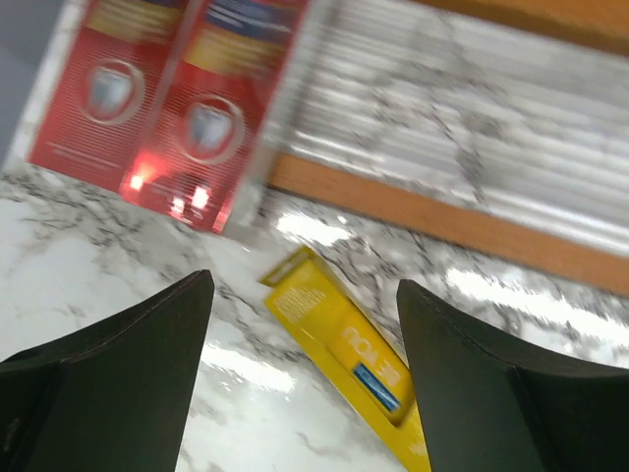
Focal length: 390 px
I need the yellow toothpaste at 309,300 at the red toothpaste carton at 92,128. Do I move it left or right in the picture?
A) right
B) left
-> B
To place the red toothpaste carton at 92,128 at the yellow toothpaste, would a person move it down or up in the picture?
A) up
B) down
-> B
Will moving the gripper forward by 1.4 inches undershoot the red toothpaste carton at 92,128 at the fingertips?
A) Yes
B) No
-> A
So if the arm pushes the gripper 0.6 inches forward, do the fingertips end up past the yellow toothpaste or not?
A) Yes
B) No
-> B
